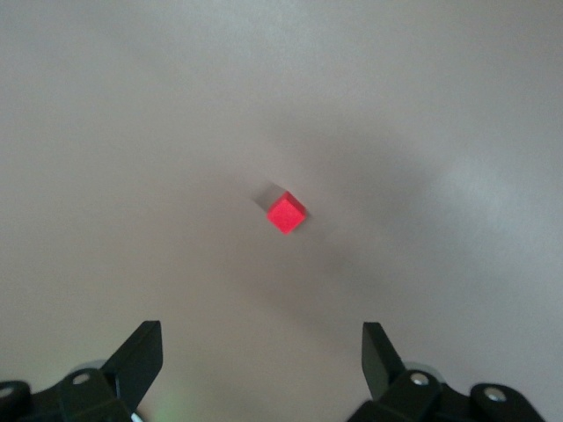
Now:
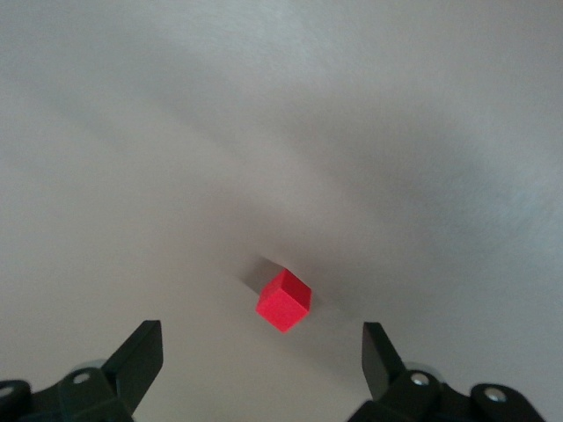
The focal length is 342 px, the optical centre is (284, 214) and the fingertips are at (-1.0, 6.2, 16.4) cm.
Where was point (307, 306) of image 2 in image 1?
[304, 215]
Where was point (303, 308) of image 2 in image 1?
[301, 215]
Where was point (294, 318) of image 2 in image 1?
[294, 222]
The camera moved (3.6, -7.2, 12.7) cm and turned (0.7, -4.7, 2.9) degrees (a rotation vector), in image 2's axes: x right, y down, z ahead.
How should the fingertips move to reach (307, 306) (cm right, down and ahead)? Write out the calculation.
Same point in image 1: (304, 215)
Lens distortion: small
Without the rotation = (304, 215) rotated by (-0.7, 4.7, -2.9) degrees = (332, 217)
Shift in y = 217 - 306 = -89 px
Pixels from centre = 217 - 214 = 3 px
Depth = (focal length * move down - pixels from centre * move ahead) / shift = (342 * (-7.2) - 3 * 12.7) / (-89) = (-2462.4 - 38.1) / (-89) = -2500.5 / (-89) = 28.1 cm
Right of the camera = (x - centre x) * depth / focal length = (307 - 284) * 28.1 / 342 = 1.9 cm
Down from the camera = (y - centre y) * depth / focal length = (306 - 214) * 28.1 / 342 = 7.6 cm
From the fingertips = (right, down, depth) - fingertips = (1.9, 7.6, 28.1) - (-1.0, 6.2, 16.4) = (2.9, 1.4, 11.7) cm
Between the fingers? no
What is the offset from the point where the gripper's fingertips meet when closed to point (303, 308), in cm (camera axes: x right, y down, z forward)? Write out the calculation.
Same point in image 1: (301, 215)
Lens distortion: small
Without the rotation = (301, 215) rotated by (-0.7, 4.7, -2.9) degrees = (329, 218)
Shift in y = 218 - 308 = -90 px
Pixels from centre = 218 - 214 = 4 px
Depth = (focal length * move down - pixels from centre * move ahead) / shift = (342 * (-7.2) - 4 * 12.7) / (-90) = (-2462.4 - 50.8) / (-90) = -2513.2 / (-90) = 27.9 cm
Right of the camera = (x - centre x) * depth / focal length = (303 - 284) * 27.9 / 342 = 1.6 cm
Down from the camera = (y - centre y) * depth / focal length = (308 - 214) * 27.9 / 342 = 7.7 cm
From the fingertips = (right, down, depth) - fingertips = (1.6, 7.7, 27.9) - (-1.0, 6.2, 16.4) = (2.6, 1.5, 11.5) cm
Between the fingers? no
